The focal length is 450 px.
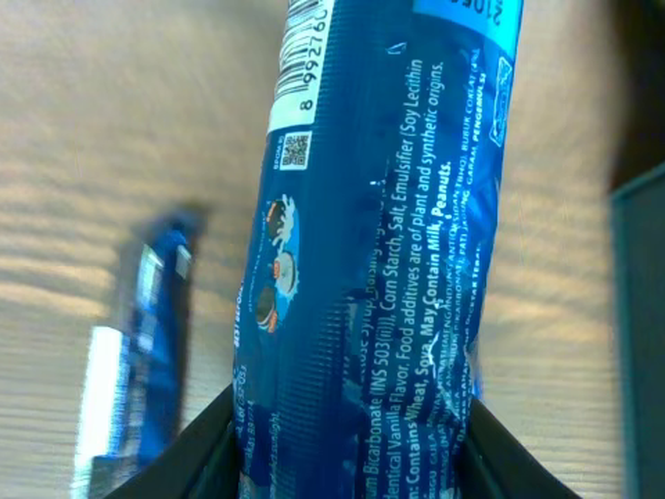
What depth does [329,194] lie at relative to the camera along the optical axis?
2.64 inches

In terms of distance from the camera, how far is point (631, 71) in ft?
0.723

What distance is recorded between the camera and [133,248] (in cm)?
19.5

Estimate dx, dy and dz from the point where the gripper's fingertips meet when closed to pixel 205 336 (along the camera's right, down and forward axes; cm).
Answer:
(-5.4, 0.2, 9.3)

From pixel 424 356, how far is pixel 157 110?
0.190 meters

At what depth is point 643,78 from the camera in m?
0.220

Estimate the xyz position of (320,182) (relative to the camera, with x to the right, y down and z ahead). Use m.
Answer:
(-0.002, -0.010, 0.068)

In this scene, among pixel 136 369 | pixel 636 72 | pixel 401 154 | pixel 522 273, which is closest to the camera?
pixel 401 154

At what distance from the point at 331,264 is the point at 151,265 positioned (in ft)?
0.490

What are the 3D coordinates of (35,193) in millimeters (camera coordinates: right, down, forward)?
(-131, -25, 199)

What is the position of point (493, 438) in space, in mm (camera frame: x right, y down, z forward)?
(25, 29, 68)

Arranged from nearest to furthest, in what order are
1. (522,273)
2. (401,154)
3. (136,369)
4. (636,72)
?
(401,154)
(136,369)
(522,273)
(636,72)

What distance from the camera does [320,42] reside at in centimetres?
7.1

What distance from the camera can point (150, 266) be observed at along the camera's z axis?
193 millimetres

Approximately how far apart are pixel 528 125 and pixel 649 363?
0.116m

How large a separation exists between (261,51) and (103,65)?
7.4 cm

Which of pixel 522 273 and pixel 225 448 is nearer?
pixel 225 448

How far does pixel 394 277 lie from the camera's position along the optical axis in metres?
0.065

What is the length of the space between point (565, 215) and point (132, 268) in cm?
19.4

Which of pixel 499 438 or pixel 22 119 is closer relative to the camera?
pixel 499 438

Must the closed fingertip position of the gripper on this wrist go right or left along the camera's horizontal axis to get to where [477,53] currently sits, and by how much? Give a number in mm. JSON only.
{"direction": "right", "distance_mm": 21}

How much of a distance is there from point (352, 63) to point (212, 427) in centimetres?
6.1

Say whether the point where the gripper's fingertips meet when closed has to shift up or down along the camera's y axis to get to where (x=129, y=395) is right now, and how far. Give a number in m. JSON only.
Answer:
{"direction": "down", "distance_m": 0.018}

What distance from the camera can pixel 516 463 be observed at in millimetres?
61

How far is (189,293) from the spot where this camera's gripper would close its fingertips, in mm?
116

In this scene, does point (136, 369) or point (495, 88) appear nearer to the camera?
point (495, 88)

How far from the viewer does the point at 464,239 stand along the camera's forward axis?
0.227ft
